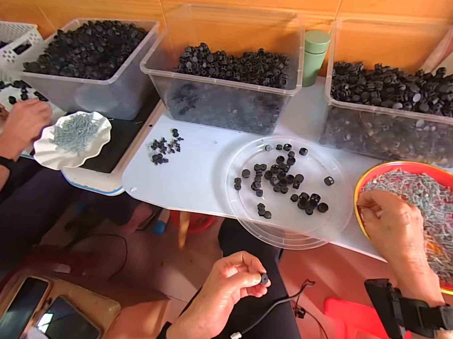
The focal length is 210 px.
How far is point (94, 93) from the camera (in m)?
0.542
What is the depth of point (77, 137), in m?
0.533
